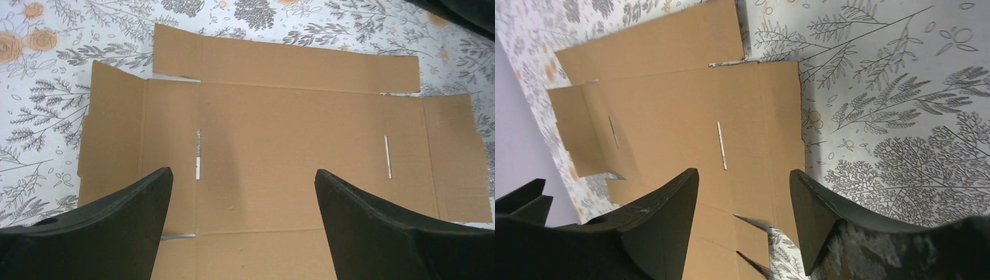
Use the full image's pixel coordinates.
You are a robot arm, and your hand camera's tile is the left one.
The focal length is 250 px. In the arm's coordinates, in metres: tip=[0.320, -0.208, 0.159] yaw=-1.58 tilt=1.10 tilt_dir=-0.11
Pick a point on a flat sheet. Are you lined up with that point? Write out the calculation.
Flat sheet: at (281, 116)
Going straight down, the gripper lands at: (220, 185)
Offset right in the picture ≈ 0.074 m
Offset up in the picture ≈ 0.088 m
Picture right, in the arm's axes = (cos(yaw), sin(yaw)) = (cos(-1.58), sin(-1.58)) = (-0.009, -1.000)
Picture up, in the arm's axes = (-sin(yaw), cos(yaw)) = (1.000, -0.009)
Move = offset right * picture right + offset up * picture up = 0.074 * (-0.009, -1.000) + 0.088 * (1.000, -0.009) = (0.087, -0.075) m
Goal = tip + move = (0.320, -0.208) + (0.087, -0.075) = (0.407, -0.283) m
Distance to move = sqrt(0.087^2 + (-0.075)^2) = 0.115 m
Lined up (within 0.02 m)? 0.115 >= 0.02, so no
